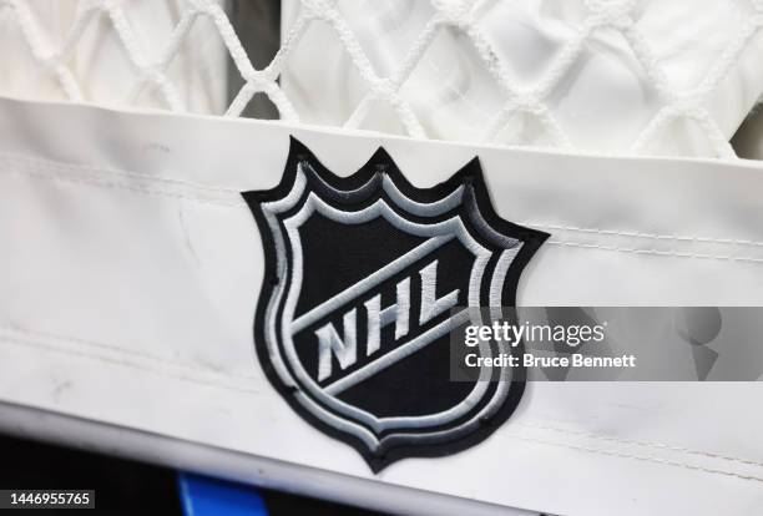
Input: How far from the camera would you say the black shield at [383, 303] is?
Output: 333 mm
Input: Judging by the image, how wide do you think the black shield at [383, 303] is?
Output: 97 mm
